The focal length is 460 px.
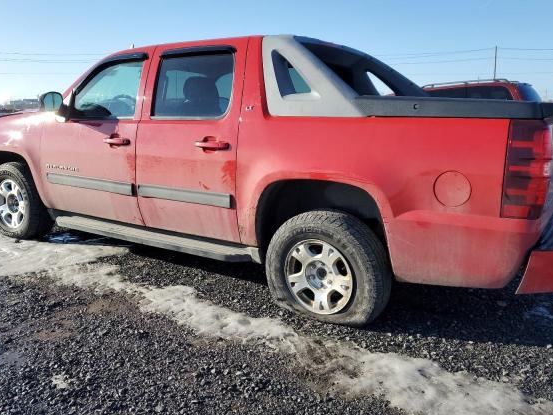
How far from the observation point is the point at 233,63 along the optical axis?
345 cm

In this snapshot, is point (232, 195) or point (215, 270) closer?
point (232, 195)

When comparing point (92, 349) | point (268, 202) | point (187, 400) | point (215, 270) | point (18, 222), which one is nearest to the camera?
point (187, 400)

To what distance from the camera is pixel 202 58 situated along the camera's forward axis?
368cm

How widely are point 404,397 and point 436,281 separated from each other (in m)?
0.77

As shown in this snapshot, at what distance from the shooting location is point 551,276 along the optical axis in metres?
2.58

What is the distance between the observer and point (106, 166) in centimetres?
398

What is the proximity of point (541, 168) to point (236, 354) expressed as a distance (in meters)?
1.97

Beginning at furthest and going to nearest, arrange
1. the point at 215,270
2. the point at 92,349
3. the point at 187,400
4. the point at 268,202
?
1. the point at 215,270
2. the point at 268,202
3. the point at 92,349
4. the point at 187,400

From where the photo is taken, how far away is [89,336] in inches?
115

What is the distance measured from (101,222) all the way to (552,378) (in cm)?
372

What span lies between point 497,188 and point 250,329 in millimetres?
1733

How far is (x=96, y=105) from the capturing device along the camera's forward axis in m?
4.25

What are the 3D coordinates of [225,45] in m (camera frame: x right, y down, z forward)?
(-0.39, -1.24, 3.52)

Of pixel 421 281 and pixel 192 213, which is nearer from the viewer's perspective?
pixel 421 281

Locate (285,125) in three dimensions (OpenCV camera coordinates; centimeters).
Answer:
(6, -55, 305)

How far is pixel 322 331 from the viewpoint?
3011 mm

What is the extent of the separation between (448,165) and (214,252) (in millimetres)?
1794

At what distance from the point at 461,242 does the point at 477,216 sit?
18cm

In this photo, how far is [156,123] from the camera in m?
3.69

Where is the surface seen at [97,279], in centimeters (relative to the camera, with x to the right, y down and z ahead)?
(-153, 61, 392)

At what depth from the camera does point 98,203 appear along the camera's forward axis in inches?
165

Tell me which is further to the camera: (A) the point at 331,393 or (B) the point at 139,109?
(B) the point at 139,109
